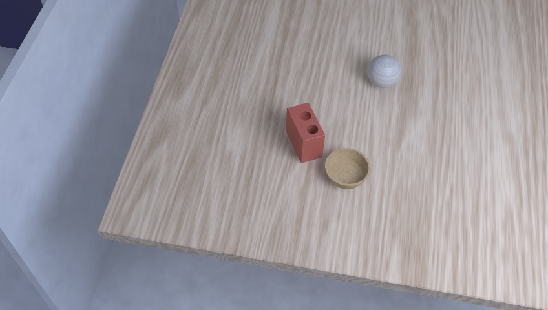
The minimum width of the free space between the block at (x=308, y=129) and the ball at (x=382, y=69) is 161 mm.
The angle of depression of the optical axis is 55 degrees.
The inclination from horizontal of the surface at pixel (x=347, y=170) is 0 degrees.
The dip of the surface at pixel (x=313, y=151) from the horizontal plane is 90 degrees.
